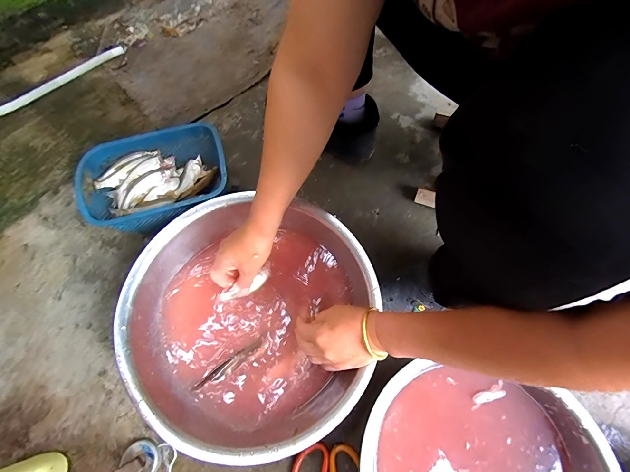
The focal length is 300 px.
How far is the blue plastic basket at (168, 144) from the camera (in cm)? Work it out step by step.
Edges: (74, 199), (226, 165)
Real size ≈ 29.9 cm
Size in the image = sqrt((226 - 74)^2 + (199 - 165)^2) = 156 px
Distance = focal length * real size / size in the image = 300 * 29.9 / 156 = 57.5 cm
